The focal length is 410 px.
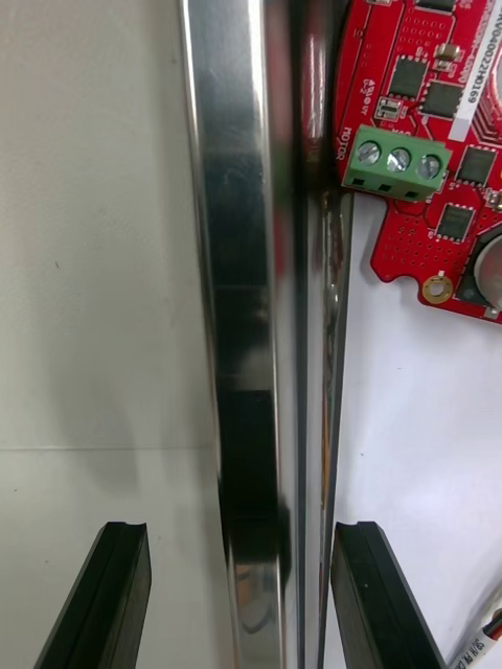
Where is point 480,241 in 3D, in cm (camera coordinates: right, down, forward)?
(4.6, -1.8, 7.9)

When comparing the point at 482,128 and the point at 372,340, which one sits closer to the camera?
the point at 482,128

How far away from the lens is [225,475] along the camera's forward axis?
0.236ft

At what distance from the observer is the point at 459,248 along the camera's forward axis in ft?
0.265

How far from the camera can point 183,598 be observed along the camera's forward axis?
0.129 metres

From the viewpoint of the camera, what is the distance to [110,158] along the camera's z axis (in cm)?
8.6

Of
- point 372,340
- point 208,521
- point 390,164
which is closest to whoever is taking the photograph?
point 390,164

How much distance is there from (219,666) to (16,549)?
79 mm

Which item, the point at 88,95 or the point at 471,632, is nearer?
the point at 88,95

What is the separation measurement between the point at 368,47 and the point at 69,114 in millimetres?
59

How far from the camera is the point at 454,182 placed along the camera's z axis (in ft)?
0.255

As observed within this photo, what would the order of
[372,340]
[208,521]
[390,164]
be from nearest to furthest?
1. [390,164]
2. [372,340]
3. [208,521]

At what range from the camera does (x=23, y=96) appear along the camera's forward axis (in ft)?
0.270

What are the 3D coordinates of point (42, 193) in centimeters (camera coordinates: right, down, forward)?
(-4.3, -3.0, 8.8)

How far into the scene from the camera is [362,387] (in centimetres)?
9.9

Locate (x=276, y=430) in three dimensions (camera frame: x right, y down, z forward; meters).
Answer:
(0.006, 0.016, 0.069)

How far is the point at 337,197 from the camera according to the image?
0.272 feet

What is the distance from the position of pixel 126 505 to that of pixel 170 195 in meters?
0.085

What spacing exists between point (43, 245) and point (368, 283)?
2.87 inches

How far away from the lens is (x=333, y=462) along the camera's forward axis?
10.5cm

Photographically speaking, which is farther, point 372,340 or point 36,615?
point 36,615

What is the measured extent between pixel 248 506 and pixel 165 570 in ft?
0.228
